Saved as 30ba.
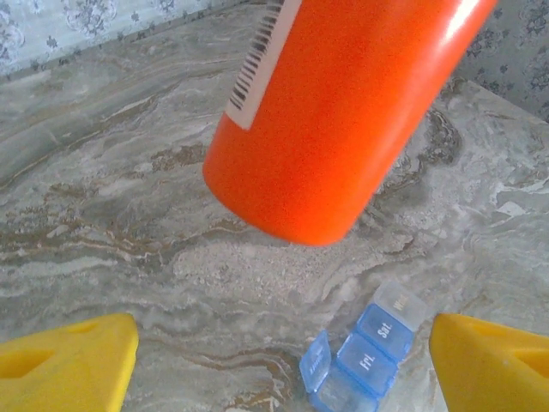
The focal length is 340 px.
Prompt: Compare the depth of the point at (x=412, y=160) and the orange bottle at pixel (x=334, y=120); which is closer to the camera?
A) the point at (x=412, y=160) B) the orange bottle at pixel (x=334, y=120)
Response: B)

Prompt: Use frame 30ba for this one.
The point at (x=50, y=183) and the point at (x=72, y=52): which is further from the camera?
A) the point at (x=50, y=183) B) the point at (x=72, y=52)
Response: B)

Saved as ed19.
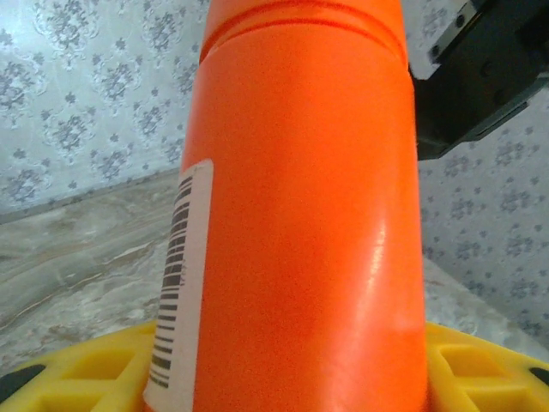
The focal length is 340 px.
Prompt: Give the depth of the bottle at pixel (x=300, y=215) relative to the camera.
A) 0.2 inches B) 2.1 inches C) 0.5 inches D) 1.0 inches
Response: B)

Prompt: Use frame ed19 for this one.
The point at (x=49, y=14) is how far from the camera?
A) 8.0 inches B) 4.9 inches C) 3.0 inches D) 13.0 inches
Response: D)

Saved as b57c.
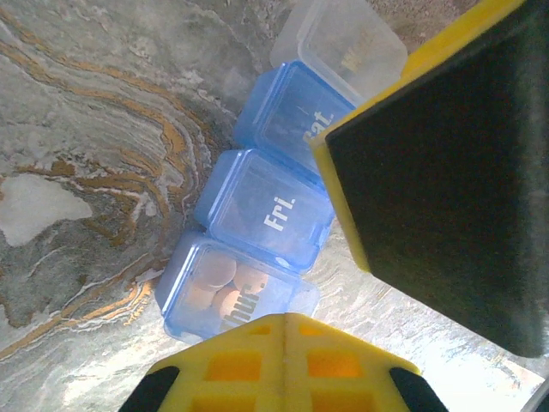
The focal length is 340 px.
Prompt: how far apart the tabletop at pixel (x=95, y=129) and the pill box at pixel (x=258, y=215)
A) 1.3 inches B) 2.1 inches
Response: B)

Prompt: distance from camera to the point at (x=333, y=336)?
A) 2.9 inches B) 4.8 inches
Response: A)

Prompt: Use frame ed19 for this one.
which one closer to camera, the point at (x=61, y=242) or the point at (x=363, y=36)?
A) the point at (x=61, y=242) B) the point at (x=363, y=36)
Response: B)

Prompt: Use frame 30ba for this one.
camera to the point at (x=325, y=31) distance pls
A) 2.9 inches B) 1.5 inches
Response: A)

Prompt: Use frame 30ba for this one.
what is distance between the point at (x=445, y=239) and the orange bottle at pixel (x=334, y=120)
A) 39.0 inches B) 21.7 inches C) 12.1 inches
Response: C)

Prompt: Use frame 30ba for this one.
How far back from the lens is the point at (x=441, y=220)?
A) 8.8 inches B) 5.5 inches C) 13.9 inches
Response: C)

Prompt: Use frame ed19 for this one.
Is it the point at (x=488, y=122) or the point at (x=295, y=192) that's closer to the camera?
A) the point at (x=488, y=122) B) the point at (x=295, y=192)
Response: B)

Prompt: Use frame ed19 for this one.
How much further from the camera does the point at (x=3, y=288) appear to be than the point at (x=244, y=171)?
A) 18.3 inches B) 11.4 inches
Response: B)

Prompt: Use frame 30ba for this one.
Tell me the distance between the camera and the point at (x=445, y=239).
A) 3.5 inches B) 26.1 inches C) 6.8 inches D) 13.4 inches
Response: D)

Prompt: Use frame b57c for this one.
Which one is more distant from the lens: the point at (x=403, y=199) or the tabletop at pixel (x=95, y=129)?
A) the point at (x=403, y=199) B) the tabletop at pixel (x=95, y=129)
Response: B)

